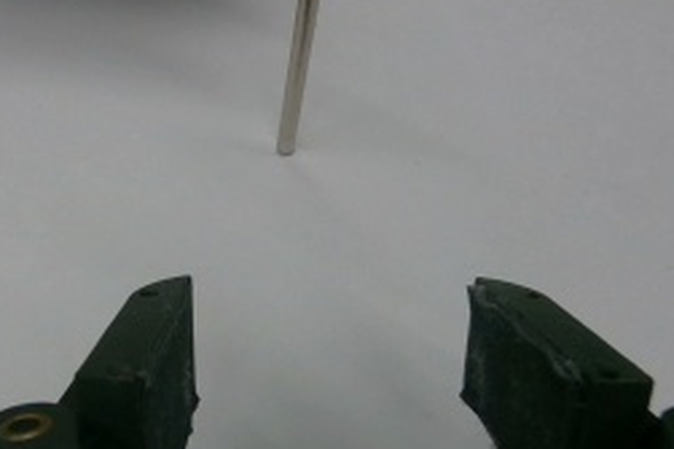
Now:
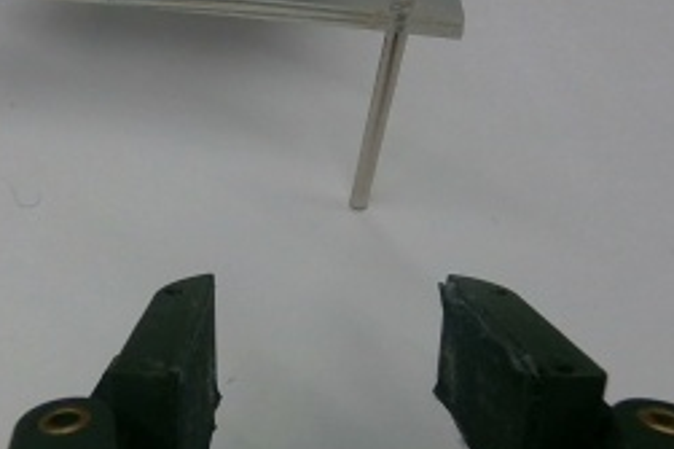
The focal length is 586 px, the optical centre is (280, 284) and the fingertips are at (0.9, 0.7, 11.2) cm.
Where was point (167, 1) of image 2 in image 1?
out of view
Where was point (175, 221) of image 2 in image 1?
[103, 170]
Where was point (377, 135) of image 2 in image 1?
[299, 79]
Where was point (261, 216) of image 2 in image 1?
[189, 164]
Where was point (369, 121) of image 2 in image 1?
[291, 64]
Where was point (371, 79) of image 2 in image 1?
[290, 19]
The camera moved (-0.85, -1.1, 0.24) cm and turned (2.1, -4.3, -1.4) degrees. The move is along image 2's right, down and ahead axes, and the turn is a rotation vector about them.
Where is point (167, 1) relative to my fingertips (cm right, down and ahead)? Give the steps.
Match in image 1: out of view, so can't triangulate
Depth by eye ≈ 14.5 cm
Right of the camera = (x - centre x) × depth / focal length = (167 - 280) × 14.5 / 586 = -2.8 cm
Down from the camera = (y - centre y) × depth / focal length = (1 - 284) × 14.5 / 586 = -7.0 cm
Offset = (right, down, depth) - fingertips = (-2.8, -7.0, 14.5) - (0.9, 0.7, 11.2) = (-3.7, -7.7, 3.3) cm
Between the fingers? no
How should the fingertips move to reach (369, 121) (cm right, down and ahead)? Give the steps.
Match in image 1: (291, 64)
Lens distortion: small
With the camera's turn undone = (291, 64) rotated by (-2.1, 4.3, 1.4) degrees = (340, 88)
Parallax in y = 88 - 121 = -33 px
Pixels from centre = 88 - 284 = -196 px
Depth = (focal length × move down - pixels from centre × move ahead) / parallax = (586 × (-1.1) - (-196) × 0.24) / (-33) = (-644.6 - (-47.04)) / (-33) = -597.56 / (-33) = 18.1 cm
Right of the camera = (x - centre x) × depth / focal length = (369 - 280) × 18.1 / 586 = 2.7 cm
Down from the camera = (y - centre y) × depth / focal length = (121 - 284) × 18.1 / 586 = -5.0 cm
Offset = (right, down, depth) - fingertips = (2.7, -5.0, 18.1) - (0.9, 0.7, 11.2) = (1.8, -5.7, 6.9) cm
Between the fingers? no
